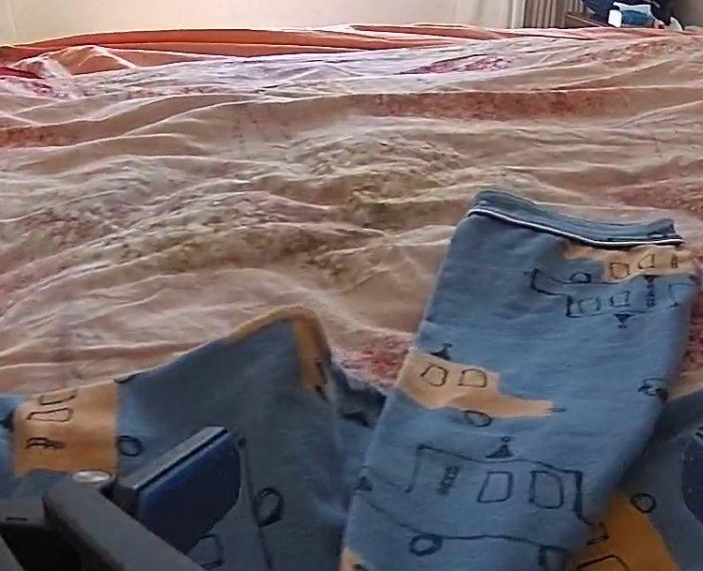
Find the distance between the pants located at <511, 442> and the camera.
23.3 cm
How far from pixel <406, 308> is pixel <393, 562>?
18.0 cm
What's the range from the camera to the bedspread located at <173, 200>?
44.7 cm
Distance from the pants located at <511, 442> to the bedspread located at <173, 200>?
29.6 cm
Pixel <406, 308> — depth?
34.8 cm
